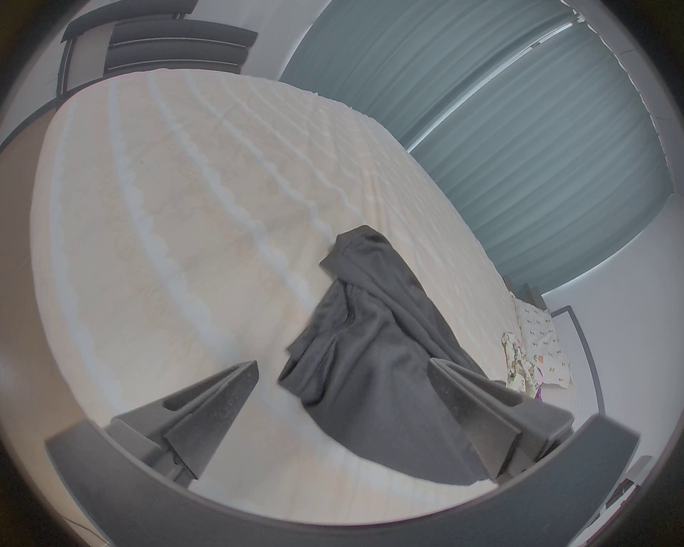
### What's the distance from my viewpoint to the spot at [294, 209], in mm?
roughly 194 mm

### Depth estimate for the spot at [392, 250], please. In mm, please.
roughly 229 mm

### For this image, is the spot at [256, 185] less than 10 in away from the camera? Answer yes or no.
yes

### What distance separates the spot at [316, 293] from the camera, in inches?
roughly 6.4 in

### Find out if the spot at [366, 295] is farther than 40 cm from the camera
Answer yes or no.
no

